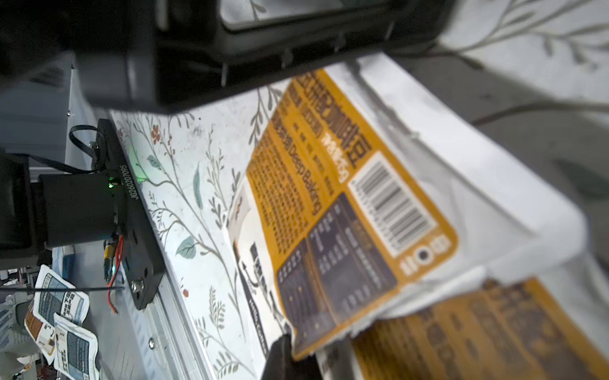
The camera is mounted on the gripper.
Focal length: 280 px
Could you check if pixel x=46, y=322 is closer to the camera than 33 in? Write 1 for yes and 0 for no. 1
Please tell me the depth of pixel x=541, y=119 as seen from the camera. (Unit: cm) Approximately 6.7 cm.
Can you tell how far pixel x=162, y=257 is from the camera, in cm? Approximately 22.6 cm.
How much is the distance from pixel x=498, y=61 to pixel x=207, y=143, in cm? Approximately 14.4 cm.
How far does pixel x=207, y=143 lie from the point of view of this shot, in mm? Approximately 167 mm.
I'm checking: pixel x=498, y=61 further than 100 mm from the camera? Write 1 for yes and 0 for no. 0
